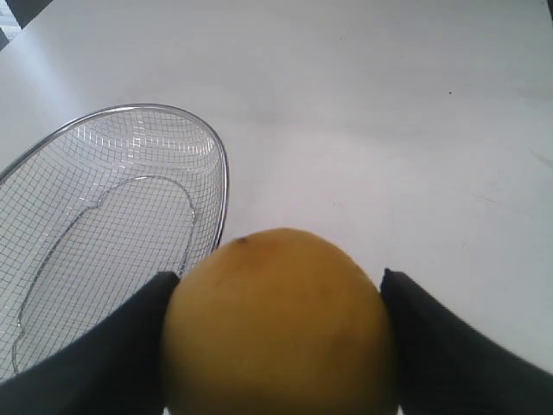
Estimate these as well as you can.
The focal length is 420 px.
Prompt: quick check: the lemon at (278, 324) or the basket at (220, 185) closer to cam?
Response: lemon

Prompt: I want to know how far the basket at (220, 185) is from the lemon at (278, 324). I need it in centimetres. Digits only.
Response: 27.8

Prompt: Looking at this photo, what's the depth of the spot at pixel (268, 309), in centimetres? Digits only.
Response: 8.9

Prompt: Depth reading at the spot at pixel (310, 354), in centimetres? Digits only.
Response: 8.5

